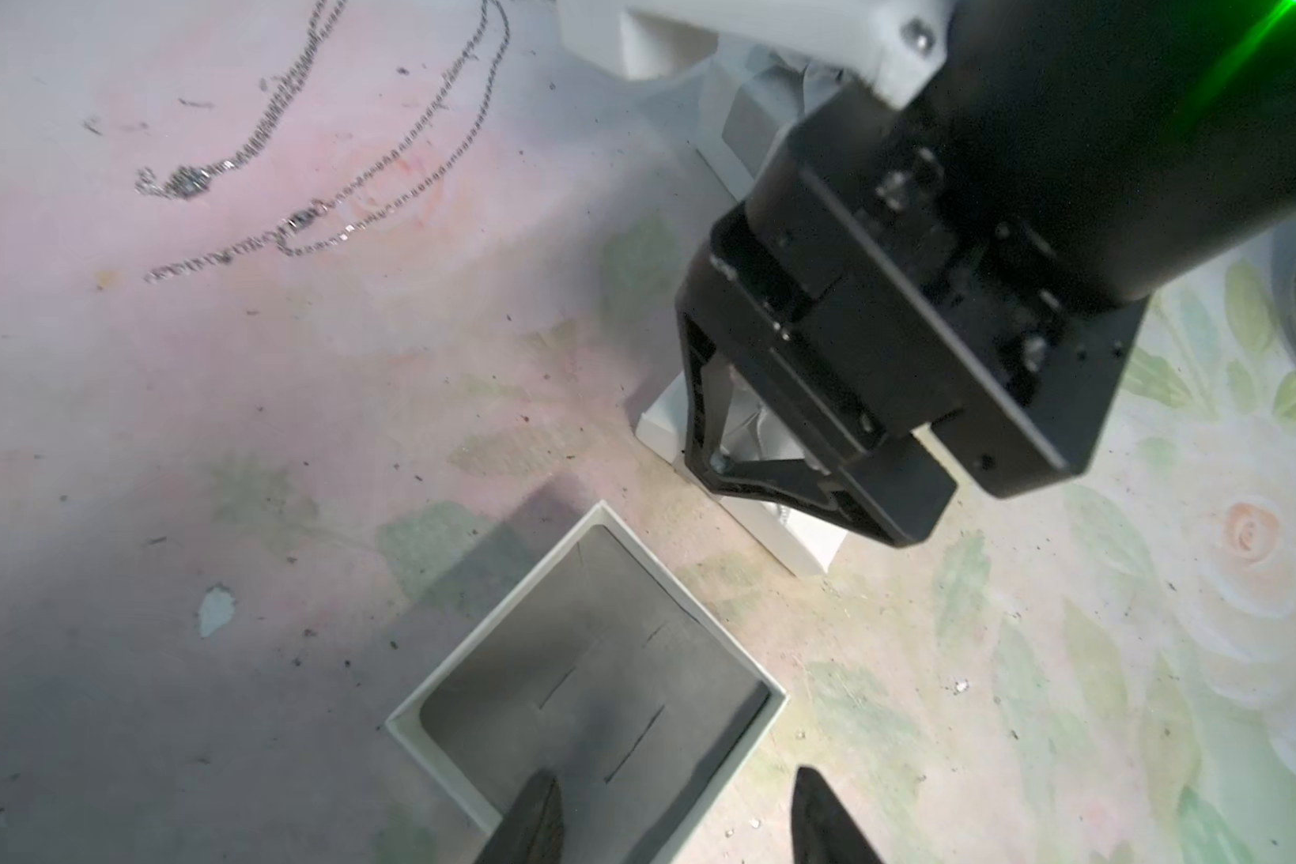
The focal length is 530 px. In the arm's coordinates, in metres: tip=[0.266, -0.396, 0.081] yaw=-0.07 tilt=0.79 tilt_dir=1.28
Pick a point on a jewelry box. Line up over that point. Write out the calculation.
Jewelry box: at (689, 802)
Where the gripper would land: (638, 738)
Error right in the picture ≈ 0.013 m
Error up in the picture ≈ -0.014 m
Picture right, in the arm's axes = (cos(yaw), sin(yaw)) = (cos(-0.07), sin(-0.07)) = (0.998, -0.070)
Picture up, in the arm's axes = (-sin(yaw), cos(yaw)) = (0.070, 0.998)
Move = error right × picture right + error up × picture up = 0.013 × (0.998, -0.070) + (-0.014) × (0.070, 0.998) = (0.012, -0.015) m
Goal = tip + move = (0.266, -0.396) + (0.012, -0.015) = (0.278, -0.411) m
Distance to move = √(0.012² + (-0.015)²) = 0.019 m
Lined up before the move (within 0.02 m)? 0.019 < 0.02, so yes
